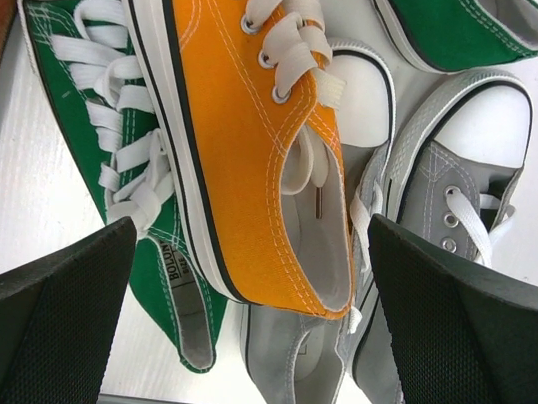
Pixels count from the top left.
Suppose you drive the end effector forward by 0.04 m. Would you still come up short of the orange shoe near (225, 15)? yes
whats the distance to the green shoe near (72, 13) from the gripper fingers about 13.0 cm
